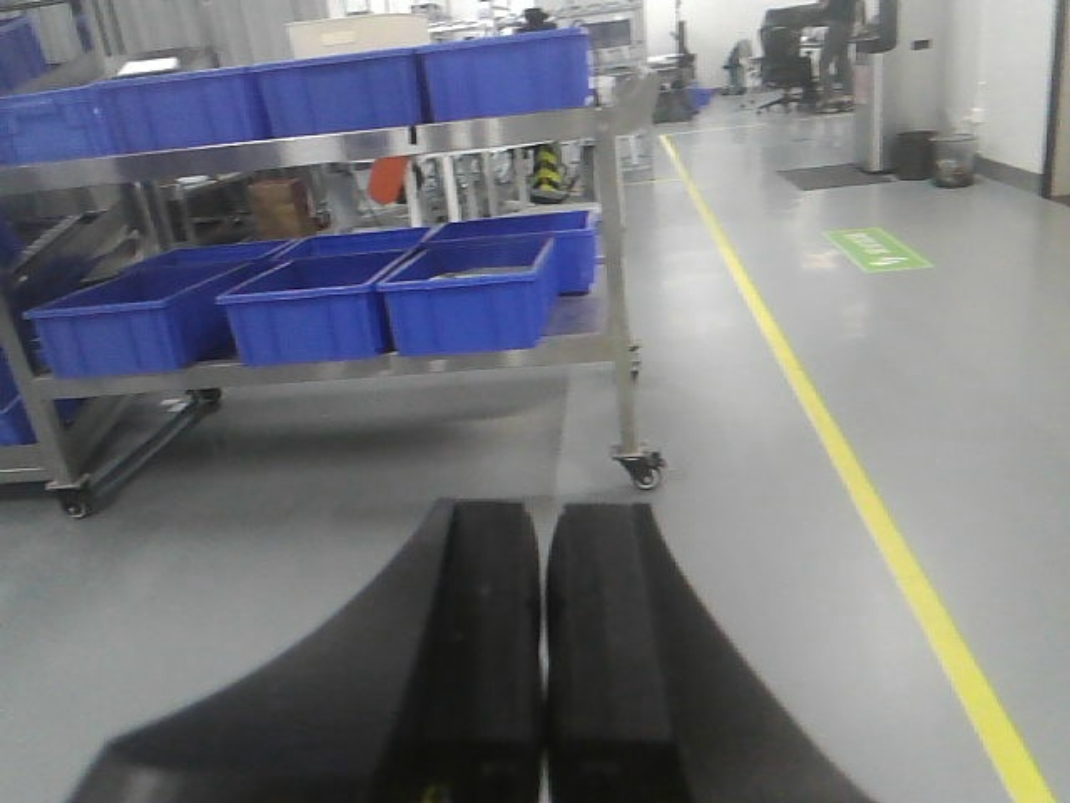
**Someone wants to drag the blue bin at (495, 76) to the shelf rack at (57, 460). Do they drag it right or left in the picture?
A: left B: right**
A: left

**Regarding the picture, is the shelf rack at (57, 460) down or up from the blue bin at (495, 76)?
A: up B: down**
B: down

